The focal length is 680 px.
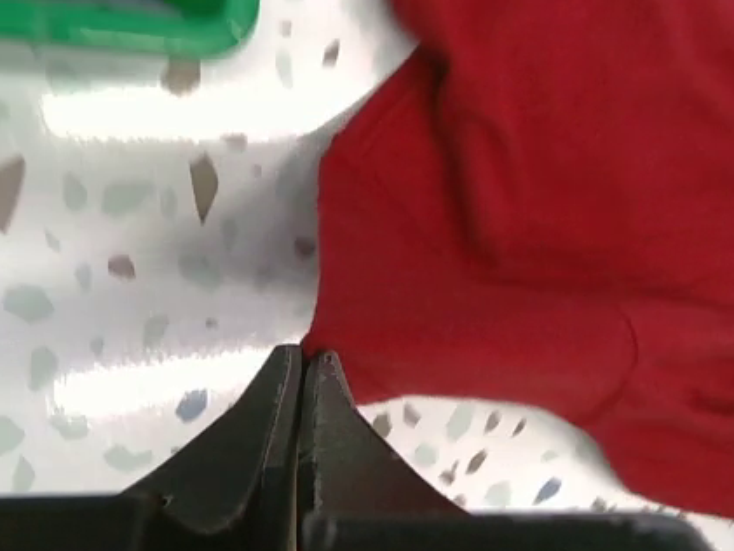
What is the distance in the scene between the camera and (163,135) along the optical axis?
0.859 feet

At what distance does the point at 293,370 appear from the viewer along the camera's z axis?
0.410 ft

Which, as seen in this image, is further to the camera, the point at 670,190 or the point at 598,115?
the point at 670,190

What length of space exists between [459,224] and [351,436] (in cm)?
24.6

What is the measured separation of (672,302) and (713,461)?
0.12 metres

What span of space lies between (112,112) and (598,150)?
255 mm

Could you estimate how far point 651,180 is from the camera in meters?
0.40

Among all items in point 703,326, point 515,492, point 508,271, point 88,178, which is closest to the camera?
point 88,178

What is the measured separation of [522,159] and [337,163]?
10.2 centimetres

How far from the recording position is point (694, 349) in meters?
0.44

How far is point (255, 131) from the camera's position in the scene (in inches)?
11.04

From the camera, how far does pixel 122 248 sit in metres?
0.26

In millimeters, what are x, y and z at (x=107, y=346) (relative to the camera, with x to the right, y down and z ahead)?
(-102, 28, 264)

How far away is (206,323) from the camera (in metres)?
0.28

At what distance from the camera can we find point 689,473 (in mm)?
457

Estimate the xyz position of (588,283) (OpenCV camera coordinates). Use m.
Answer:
(0.126, 0.004, 0.394)

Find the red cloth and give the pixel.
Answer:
(611,171)
